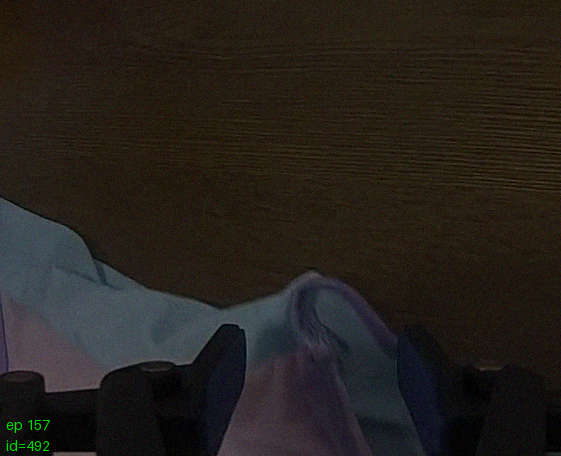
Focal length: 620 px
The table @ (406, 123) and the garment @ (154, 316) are 12.5 cm apart.
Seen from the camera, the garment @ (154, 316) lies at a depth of 20.8 cm.
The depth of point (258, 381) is 18.6 cm.
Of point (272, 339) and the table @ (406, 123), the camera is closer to point (272, 339).
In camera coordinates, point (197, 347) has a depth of 19.8 cm.
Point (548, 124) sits 22.6 cm from the camera.
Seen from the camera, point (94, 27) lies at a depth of 37.8 cm.
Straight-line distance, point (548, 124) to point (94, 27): 28.8 cm.
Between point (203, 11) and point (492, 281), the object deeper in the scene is point (203, 11).
